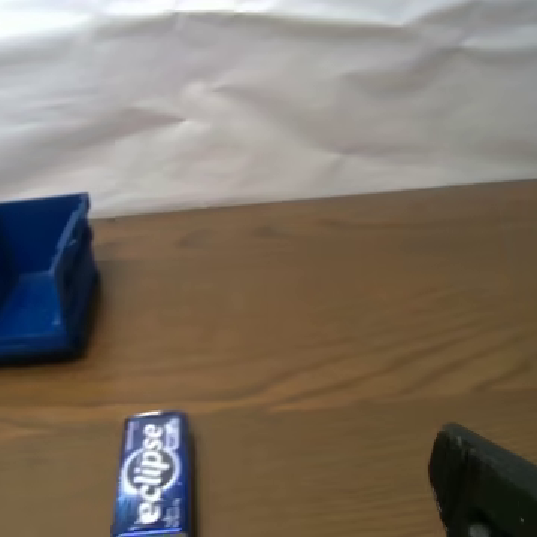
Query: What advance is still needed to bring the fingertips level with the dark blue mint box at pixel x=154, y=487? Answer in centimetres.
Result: 9.8
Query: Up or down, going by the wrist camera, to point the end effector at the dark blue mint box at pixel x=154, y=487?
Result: down
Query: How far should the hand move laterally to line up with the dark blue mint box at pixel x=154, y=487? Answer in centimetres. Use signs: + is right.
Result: -2.8
